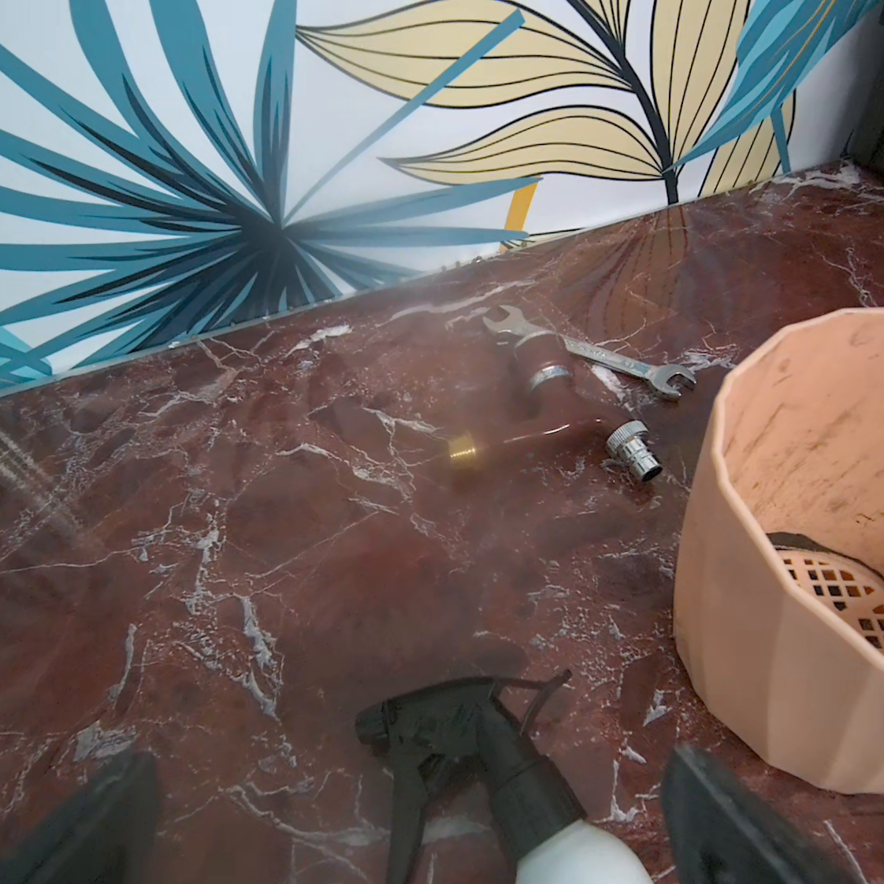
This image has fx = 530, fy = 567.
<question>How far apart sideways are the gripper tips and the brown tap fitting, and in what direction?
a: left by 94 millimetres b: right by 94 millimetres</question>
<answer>b</answer>
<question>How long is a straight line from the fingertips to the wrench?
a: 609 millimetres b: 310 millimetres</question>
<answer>b</answer>
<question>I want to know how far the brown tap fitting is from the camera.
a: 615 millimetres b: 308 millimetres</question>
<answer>b</answer>
